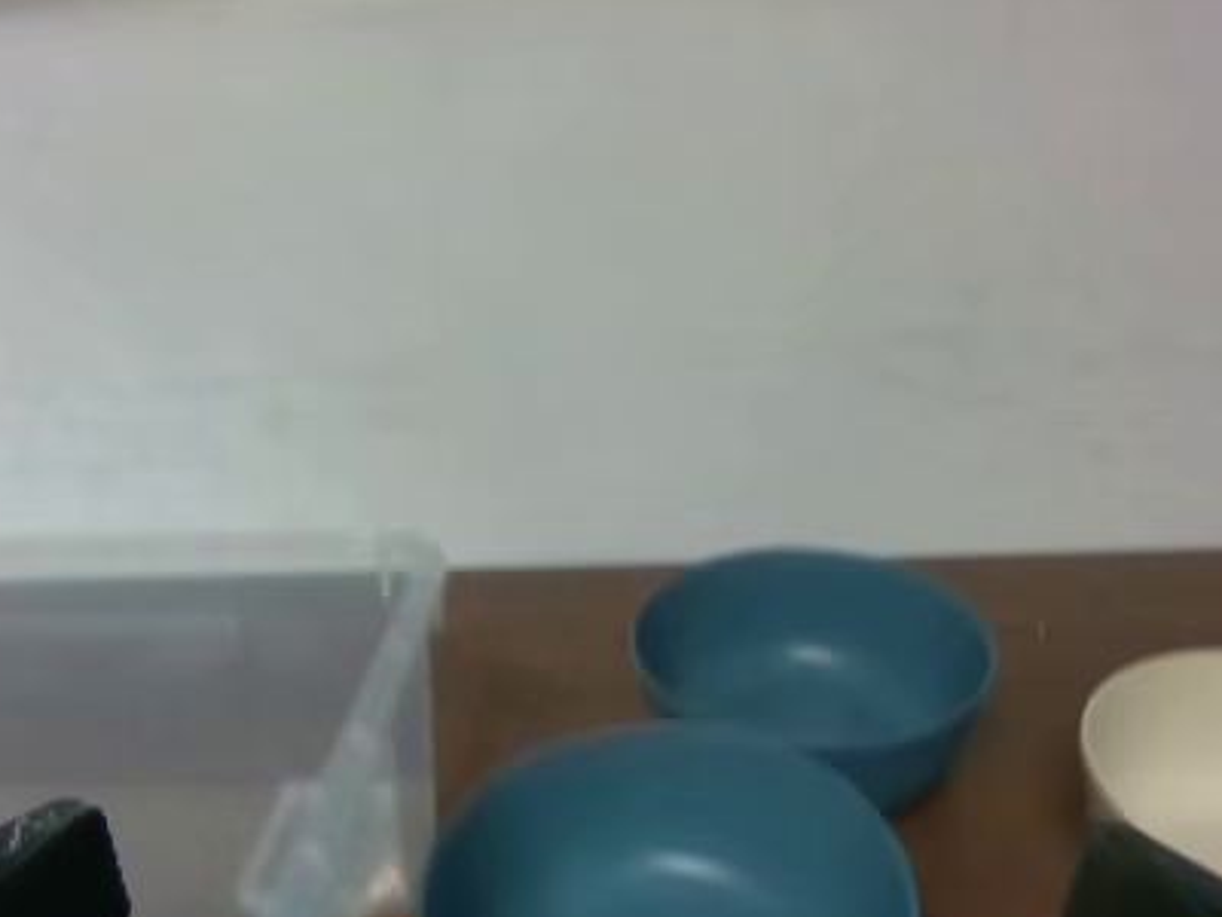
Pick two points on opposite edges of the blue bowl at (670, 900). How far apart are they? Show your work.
Actual span: about 16.5 cm
Edges: (423, 906), (918, 906)
Span in the image = 918 - 423 = 495 px
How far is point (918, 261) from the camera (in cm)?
56.7
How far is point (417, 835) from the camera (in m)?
0.438
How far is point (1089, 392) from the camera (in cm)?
59.6
